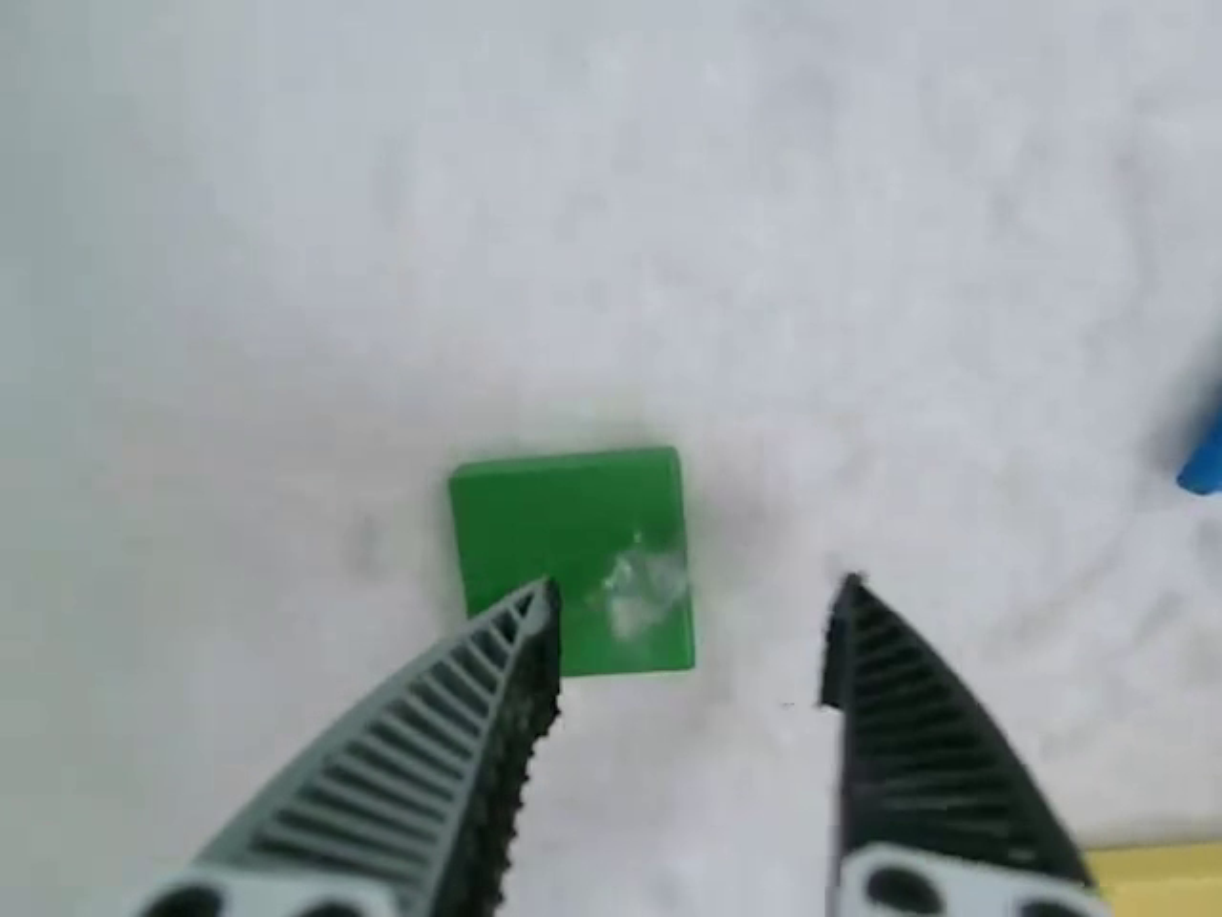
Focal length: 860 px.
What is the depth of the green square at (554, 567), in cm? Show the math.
Real span ≈ 3.6 cm
Endpoints: (461, 575), (685, 556)
Span in pixels = √((685 − 461)² + (575 − 556)²) = 225 px
Depth = focal length × real span / span in pixels = 860 × 3.6 / 225 = 13.8 cm
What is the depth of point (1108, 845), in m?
0.151
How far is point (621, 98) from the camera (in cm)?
12.7
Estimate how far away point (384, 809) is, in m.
0.084
